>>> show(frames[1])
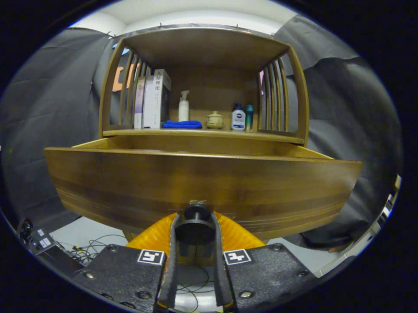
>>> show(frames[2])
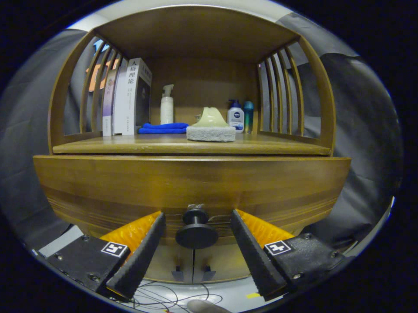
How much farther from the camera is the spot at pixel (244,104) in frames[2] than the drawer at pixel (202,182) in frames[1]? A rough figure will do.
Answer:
14in
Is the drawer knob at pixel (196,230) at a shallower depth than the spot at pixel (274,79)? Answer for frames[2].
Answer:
yep
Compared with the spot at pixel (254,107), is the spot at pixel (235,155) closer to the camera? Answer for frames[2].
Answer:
yep
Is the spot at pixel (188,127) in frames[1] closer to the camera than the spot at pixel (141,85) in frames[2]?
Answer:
nope
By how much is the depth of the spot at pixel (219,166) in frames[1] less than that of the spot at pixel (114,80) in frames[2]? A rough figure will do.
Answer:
5in
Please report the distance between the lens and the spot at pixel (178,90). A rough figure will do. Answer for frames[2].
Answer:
19in
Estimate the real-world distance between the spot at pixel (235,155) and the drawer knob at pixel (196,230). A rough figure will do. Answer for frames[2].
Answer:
4in
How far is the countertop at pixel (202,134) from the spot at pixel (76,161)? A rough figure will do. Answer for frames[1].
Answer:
10in
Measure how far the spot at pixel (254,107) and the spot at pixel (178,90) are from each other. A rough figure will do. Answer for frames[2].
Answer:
12in
